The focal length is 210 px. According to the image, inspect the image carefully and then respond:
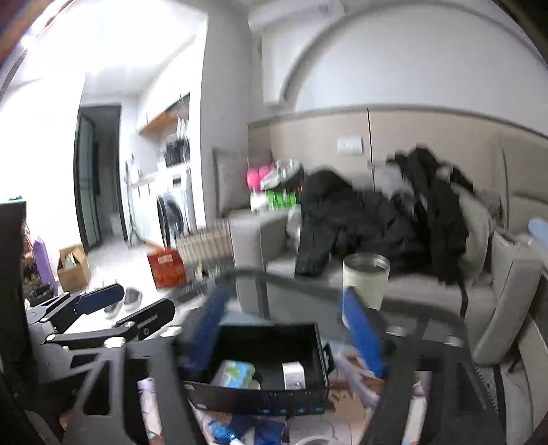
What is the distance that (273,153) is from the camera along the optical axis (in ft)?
5.274

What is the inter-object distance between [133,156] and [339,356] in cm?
334.5

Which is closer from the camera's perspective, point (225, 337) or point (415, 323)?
point (225, 337)

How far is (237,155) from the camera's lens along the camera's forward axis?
1452 mm

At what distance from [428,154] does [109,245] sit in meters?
3.822

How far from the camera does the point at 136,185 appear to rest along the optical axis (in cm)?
222.3

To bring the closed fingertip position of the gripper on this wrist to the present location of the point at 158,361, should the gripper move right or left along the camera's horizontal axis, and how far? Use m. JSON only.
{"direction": "left", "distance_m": 0.048}

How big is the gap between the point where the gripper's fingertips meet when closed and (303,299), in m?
0.434

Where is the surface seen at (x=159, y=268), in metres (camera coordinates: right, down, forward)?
(-0.896, 0.227, 1.317)

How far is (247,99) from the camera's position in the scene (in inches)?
61.73

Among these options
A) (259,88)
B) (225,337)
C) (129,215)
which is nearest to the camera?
(225,337)

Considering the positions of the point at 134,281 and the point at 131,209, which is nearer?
the point at 134,281

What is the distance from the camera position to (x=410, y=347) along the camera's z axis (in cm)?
6.3

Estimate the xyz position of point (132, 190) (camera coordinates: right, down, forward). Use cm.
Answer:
(-211.1, -66.2, 233.2)

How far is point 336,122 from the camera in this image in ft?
4.188

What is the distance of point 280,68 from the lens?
1304mm

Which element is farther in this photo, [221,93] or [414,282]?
[221,93]

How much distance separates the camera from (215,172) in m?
1.448

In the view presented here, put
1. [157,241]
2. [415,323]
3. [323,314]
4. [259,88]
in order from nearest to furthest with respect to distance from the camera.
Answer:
[415,323] → [323,314] → [259,88] → [157,241]

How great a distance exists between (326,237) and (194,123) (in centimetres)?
124.4

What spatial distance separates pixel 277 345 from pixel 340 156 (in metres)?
1.327

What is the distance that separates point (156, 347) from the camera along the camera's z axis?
65 millimetres

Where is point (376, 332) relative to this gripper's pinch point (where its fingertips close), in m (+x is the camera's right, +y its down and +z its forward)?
(0.038, 0.004, -0.053)

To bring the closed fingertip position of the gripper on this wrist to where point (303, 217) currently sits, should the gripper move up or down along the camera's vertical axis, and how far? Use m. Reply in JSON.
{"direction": "up", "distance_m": 0.141}

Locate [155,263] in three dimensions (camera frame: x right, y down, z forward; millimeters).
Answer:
(-910, 184, 1290)

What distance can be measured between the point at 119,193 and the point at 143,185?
0.658 m

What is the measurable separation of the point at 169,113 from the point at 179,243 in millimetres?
1675
